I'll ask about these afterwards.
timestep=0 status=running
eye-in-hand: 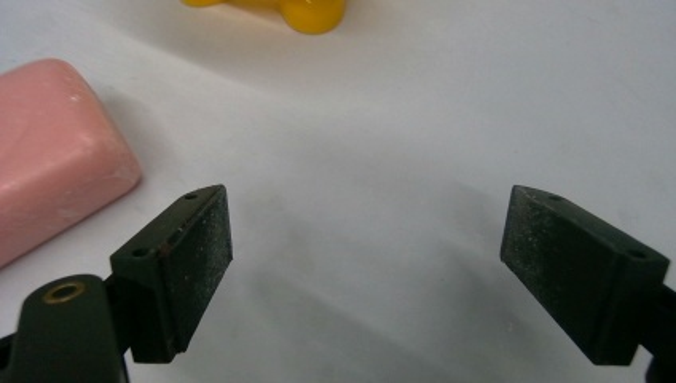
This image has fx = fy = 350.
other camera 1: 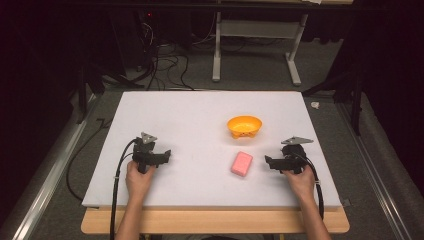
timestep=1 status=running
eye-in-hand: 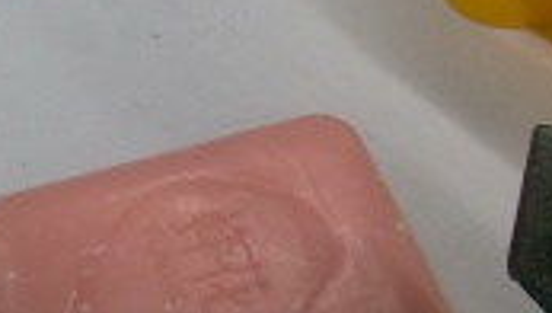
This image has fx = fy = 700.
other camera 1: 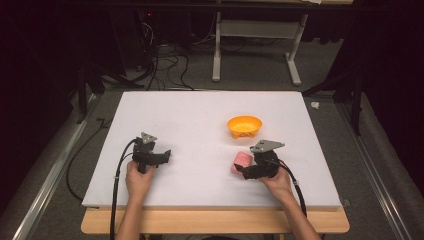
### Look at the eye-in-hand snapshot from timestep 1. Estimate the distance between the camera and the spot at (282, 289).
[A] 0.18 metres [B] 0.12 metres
[B] 0.12 metres

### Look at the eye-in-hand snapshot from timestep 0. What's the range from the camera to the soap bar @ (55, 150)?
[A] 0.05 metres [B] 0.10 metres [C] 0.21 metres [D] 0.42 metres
[B] 0.10 metres

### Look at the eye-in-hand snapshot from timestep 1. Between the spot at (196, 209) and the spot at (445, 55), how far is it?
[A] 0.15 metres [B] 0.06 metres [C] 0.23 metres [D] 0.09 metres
[D] 0.09 metres

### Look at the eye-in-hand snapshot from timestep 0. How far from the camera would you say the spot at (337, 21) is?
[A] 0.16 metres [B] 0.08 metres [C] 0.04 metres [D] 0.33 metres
[A] 0.16 metres

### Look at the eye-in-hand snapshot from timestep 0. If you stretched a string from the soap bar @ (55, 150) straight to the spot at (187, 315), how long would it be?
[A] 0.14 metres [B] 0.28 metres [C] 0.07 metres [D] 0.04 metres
[C] 0.07 metres

